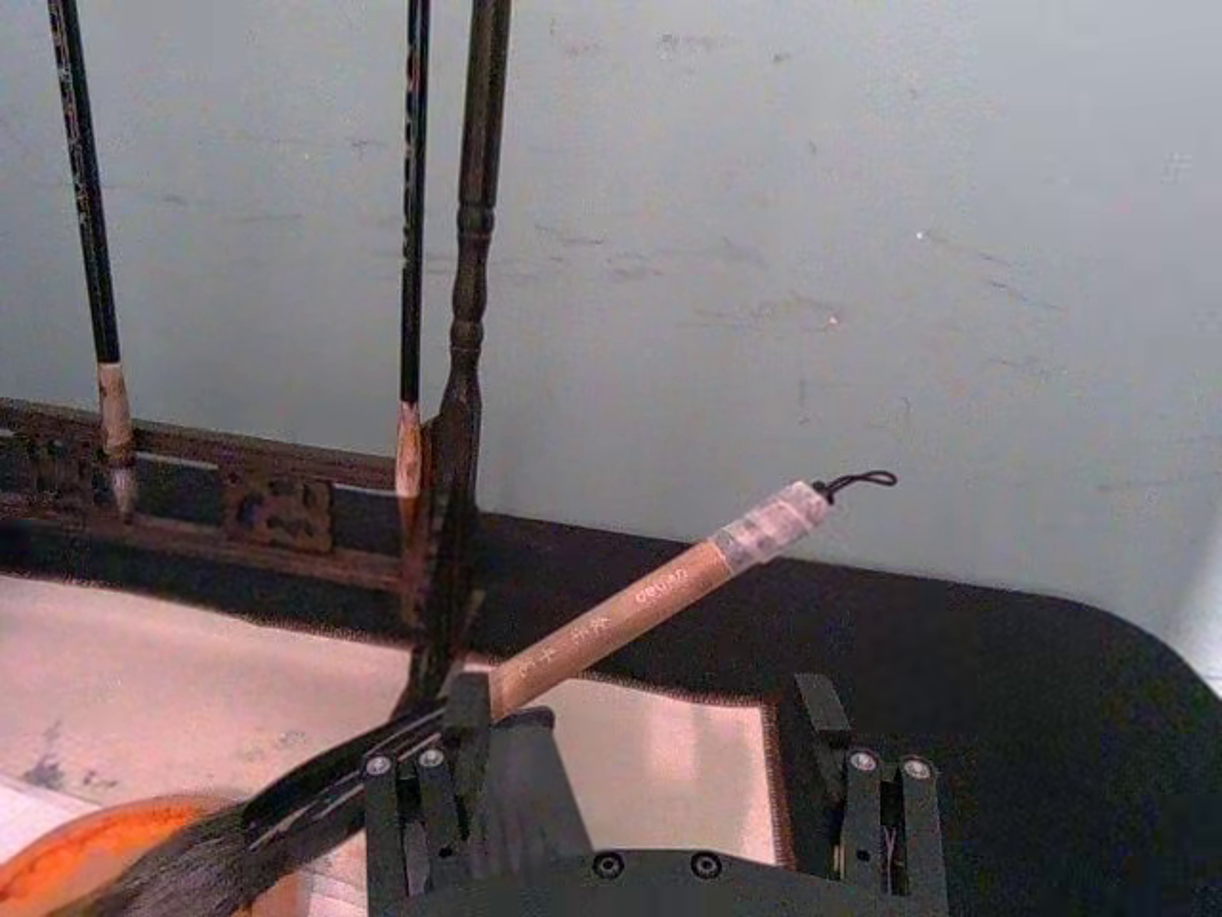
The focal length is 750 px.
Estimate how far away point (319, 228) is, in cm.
44.9
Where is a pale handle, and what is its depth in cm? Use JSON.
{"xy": [749, 543], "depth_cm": 21.1}
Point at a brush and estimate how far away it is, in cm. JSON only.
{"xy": [222, 860], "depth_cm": 18.7}
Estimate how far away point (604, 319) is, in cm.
45.0
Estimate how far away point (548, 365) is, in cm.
46.4
